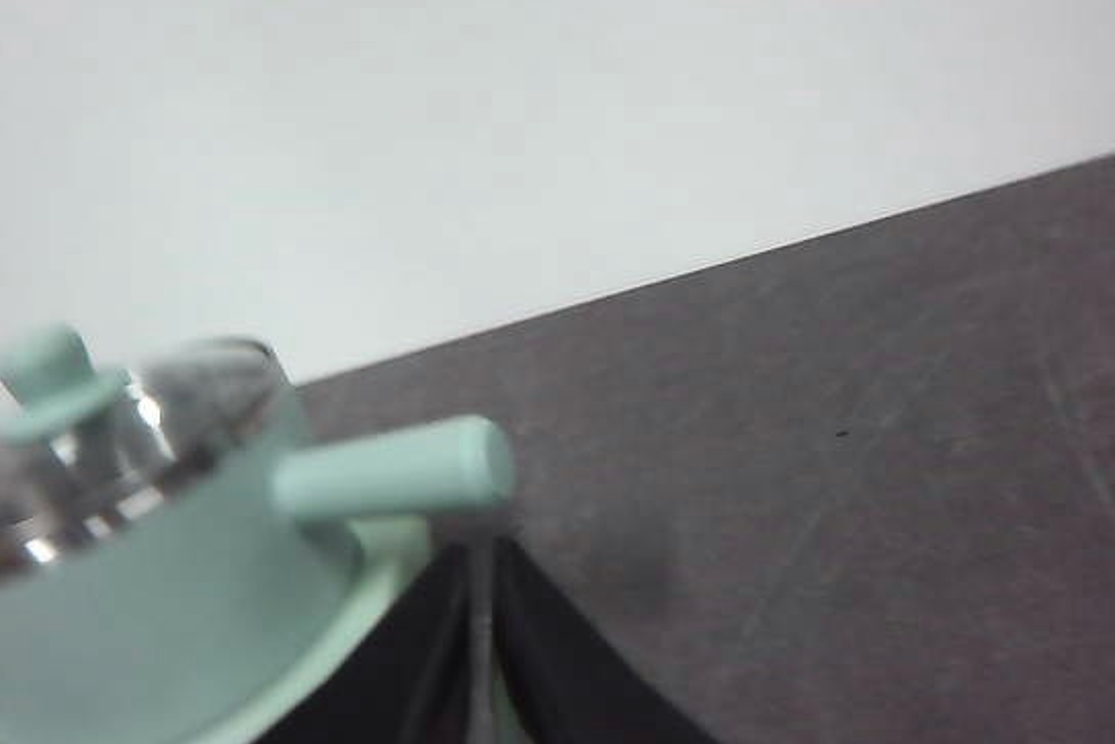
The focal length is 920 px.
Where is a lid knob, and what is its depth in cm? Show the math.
Position in the image: (46, 372)
Endpoints: (31, 335), (75, 423)
Apparent size = √((75 - 31)² + (423 - 335)²) = 98 px
Actual size ≈ 3.8 cm
Distance from the camera = focal length × actual size / apparent size = 920 × 3.8 / 98 = 35.7 cm
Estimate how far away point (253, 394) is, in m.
0.338
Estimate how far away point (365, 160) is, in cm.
73.4
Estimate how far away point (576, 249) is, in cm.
74.1
